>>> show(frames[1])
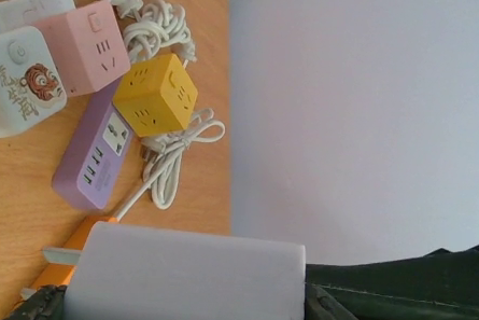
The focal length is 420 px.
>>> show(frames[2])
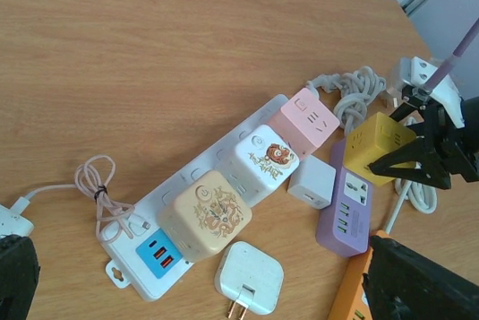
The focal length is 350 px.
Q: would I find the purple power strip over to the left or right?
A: right
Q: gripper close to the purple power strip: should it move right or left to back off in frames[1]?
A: right
